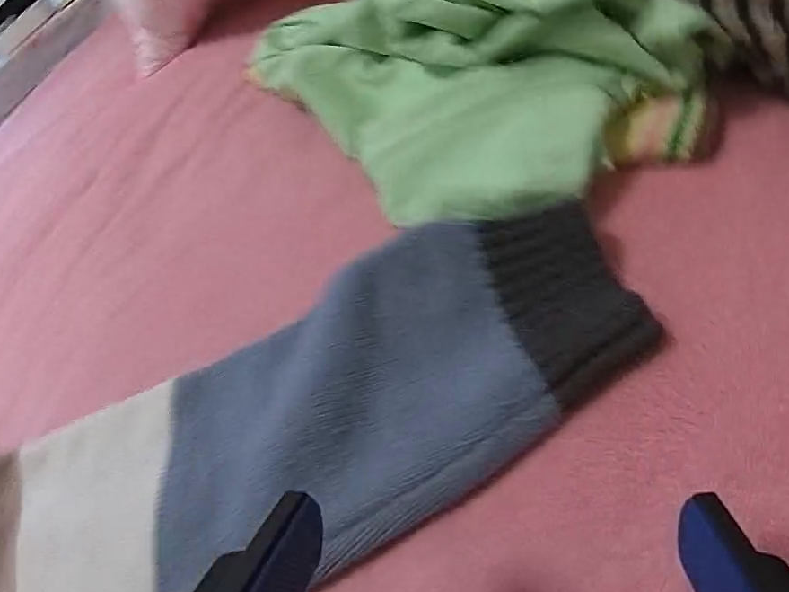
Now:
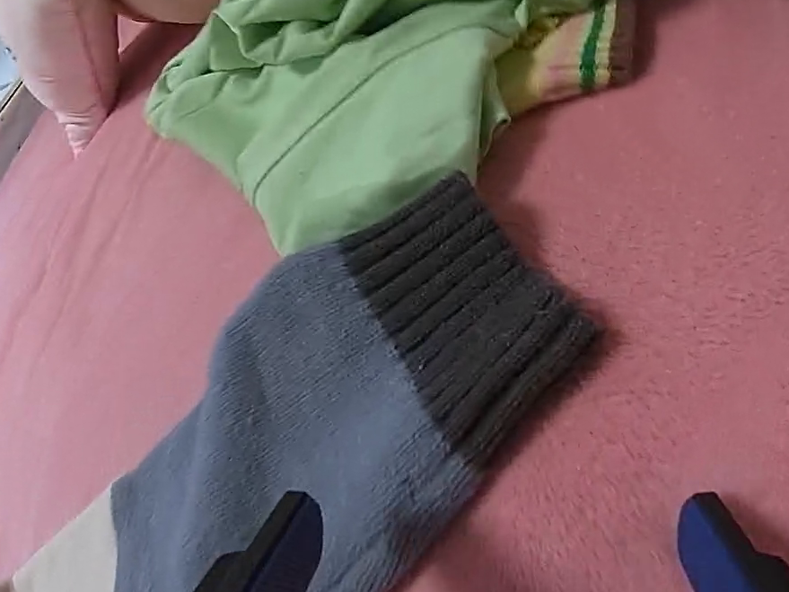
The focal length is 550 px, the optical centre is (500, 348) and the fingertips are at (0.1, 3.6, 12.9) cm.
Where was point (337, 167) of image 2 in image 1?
[462, 163]
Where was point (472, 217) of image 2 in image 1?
[580, 232]
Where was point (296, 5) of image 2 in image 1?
[450, 19]
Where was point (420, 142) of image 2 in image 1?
[544, 166]
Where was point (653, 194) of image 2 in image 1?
[708, 248]
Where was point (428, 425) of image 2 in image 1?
[530, 369]
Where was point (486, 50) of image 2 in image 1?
[604, 109]
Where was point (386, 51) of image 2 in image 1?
[518, 83]
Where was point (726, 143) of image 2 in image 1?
[765, 225]
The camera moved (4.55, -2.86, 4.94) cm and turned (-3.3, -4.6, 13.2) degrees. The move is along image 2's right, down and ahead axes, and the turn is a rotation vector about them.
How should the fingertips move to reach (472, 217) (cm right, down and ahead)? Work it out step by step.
Match in image 1: (580, 232)
Lens distortion: small
With the camera's turn undone = (580, 232) rotated by (3.3, 4.6, -13.2) degrees = (594, 176)
Shift in x = 594 - 472 = 122 px
Pixels from centre = 594 - 500 = 94 px
Depth = (focal length · move right - pixels from centre · move ahead) / shift = (550 · 4.55 - 94 · 4.94) / 122 = (2502.5 - 464.36) / 122 = 2038.14 / 122 = 16.7 cm
Right of the camera = (x - centre x) · depth / focal length = (472 - 500) · 16.7 / 550 = -0.9 cm
Down from the camera = (y - centre y) · depth / focal length = (217 - 348) · 16.7 / 550 = -4.0 cm
Offset = (right, down, depth) - fingertips = (-0.9, -4.0, 16.7) - (0.1, 3.6, 12.9) = (-1.0, -7.6, 3.8) cm
Is that point where the fingertips would close? no
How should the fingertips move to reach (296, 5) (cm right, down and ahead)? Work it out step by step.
Match in image 1: (450, 19)
Lens distortion: too large to triangulate
Estimated depth ≈ 21.1 cm
Right of the camera ≈ -9.7 cm
Down from the camera ≈ -16.3 cm
Offset = (right, down, depth) - fingertips = (-9.7, -16.3, 21.1) - (0.1, 3.6, 12.9) = (-9.8, -19.9, 8.2) cm
Is that point where the fingertips would close? no
